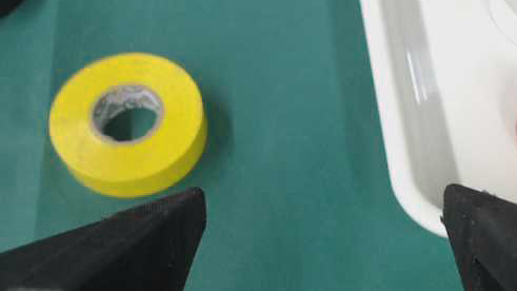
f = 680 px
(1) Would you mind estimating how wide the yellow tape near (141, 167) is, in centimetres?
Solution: The real width of the yellow tape near (141, 167) is roughly 7.1 centimetres.
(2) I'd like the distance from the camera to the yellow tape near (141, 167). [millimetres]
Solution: The yellow tape near (141, 167) sits 317 millimetres from the camera.
